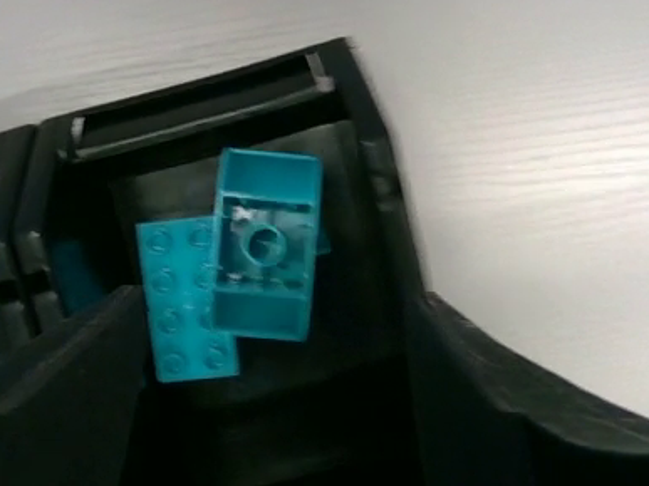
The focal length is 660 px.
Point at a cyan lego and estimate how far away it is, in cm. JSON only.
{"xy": [190, 351], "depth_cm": 25.4}
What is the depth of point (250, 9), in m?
0.267
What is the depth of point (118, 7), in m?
0.268
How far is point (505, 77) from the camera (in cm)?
26.8
